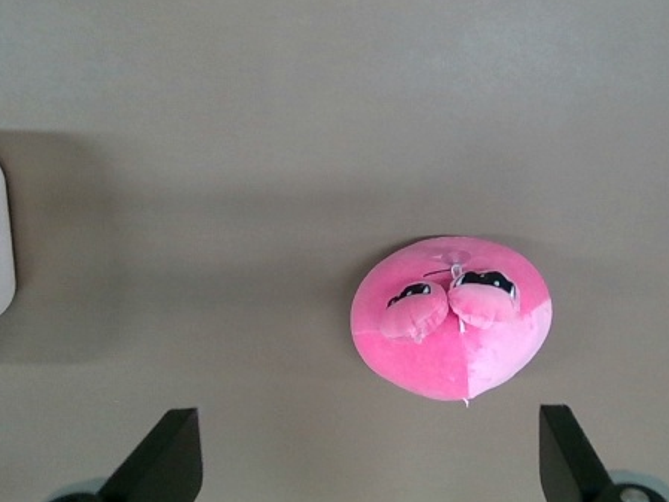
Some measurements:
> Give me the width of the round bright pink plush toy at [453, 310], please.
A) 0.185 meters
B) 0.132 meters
A
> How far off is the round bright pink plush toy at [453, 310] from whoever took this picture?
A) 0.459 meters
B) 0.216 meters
A
